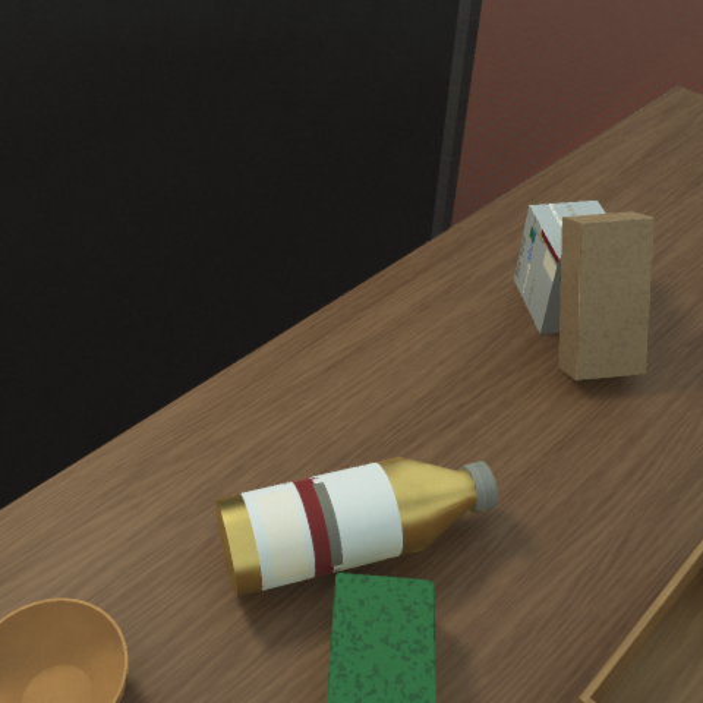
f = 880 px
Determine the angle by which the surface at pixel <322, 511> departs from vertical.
~69°
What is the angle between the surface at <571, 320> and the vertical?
~0°
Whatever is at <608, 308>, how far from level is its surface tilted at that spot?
~63°
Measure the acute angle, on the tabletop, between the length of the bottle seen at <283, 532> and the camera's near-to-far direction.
~69°
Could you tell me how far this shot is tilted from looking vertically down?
~47°
